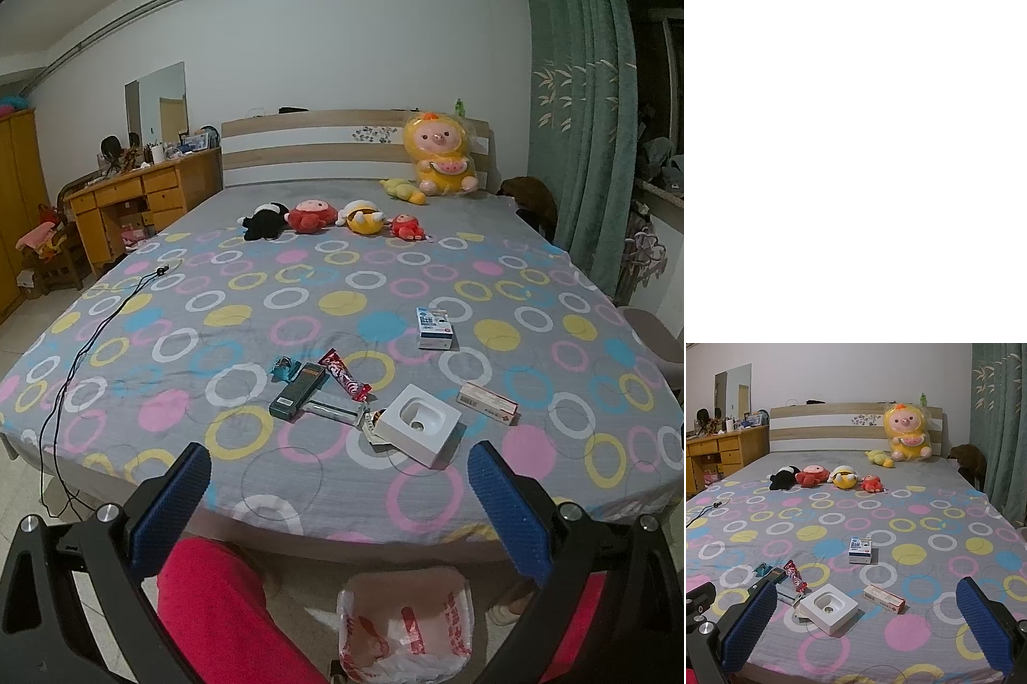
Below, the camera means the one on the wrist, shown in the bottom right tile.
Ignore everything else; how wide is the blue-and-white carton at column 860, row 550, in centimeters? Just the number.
6.9

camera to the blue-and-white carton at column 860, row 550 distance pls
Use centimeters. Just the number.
63.9

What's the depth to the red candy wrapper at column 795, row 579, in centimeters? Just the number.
53.9

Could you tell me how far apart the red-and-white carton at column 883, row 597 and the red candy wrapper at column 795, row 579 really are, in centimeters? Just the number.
23.1

